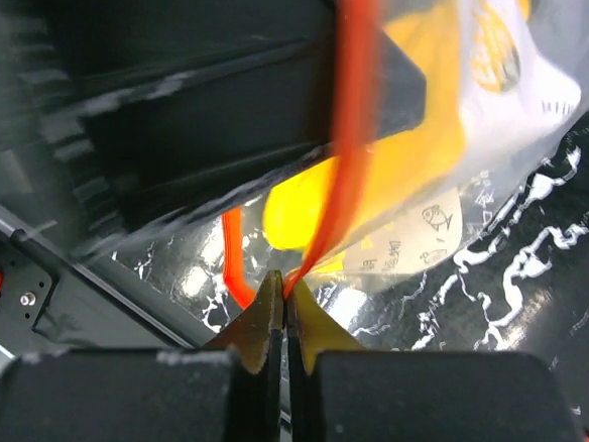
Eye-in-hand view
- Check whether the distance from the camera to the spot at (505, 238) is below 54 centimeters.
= Yes
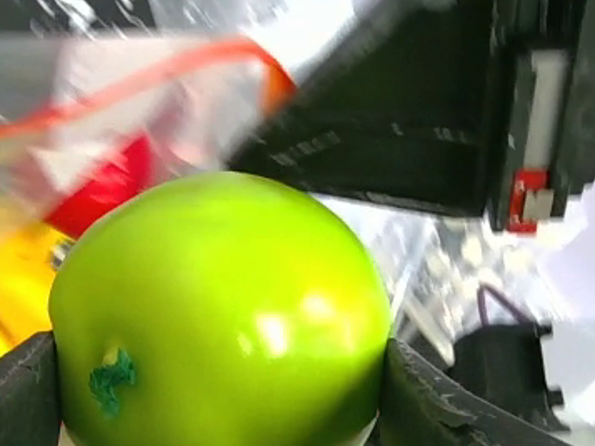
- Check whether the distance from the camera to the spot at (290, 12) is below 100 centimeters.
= Yes
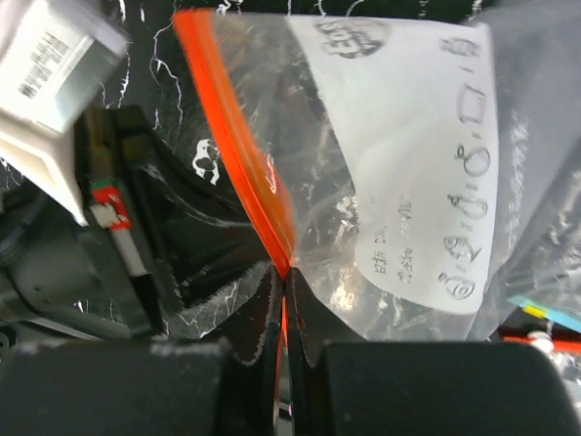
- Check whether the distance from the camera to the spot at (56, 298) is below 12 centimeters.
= No
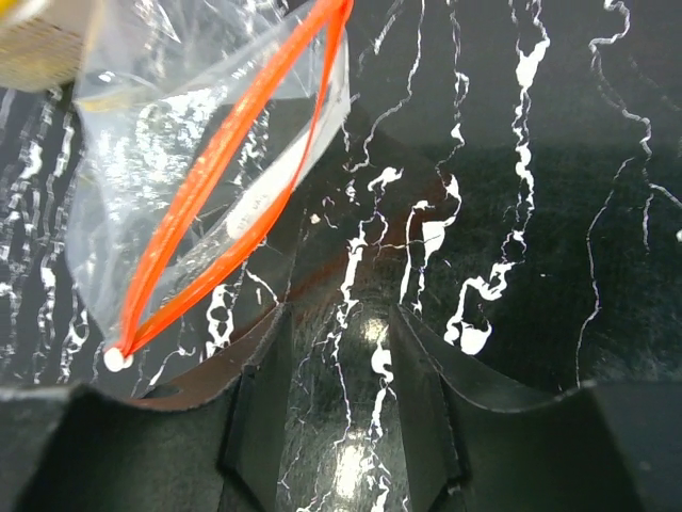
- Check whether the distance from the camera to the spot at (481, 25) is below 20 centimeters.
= No
